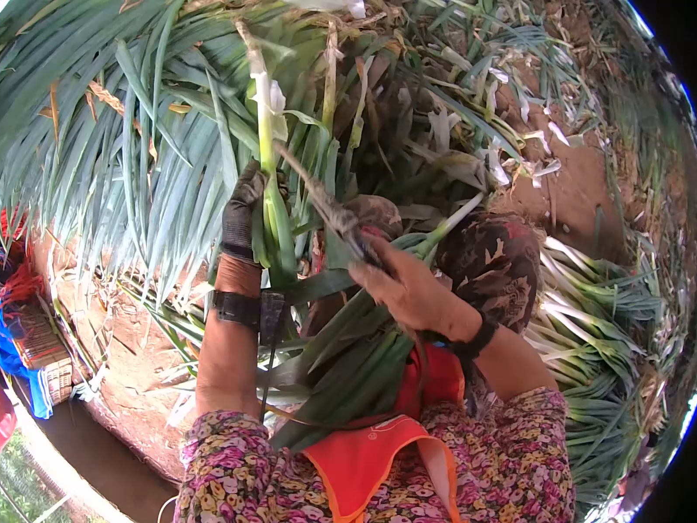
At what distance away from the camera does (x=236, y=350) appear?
28.6 centimetres

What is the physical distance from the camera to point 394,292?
0.250m

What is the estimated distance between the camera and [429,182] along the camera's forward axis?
25.73 inches

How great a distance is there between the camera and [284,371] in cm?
31.4

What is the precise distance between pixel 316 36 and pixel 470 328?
1.897ft

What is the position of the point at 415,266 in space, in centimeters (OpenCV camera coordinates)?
(6.7, 0.4, 26.5)

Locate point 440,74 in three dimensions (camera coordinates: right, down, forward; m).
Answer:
(0.342, -0.638, 0.722)

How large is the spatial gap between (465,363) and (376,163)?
54.0 cm

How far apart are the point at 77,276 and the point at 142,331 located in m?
0.390

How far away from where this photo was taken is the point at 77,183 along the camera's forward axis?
306mm

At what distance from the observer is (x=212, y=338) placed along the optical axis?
0.285m

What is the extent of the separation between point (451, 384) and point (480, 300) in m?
0.125

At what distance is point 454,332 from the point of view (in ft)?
0.839

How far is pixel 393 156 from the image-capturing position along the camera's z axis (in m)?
0.664

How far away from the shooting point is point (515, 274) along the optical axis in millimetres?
323

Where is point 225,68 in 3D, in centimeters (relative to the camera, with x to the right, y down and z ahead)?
(-20.6, -35.2, 35.1)

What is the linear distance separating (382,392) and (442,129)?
25.01 inches

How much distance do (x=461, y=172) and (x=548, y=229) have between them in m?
0.426
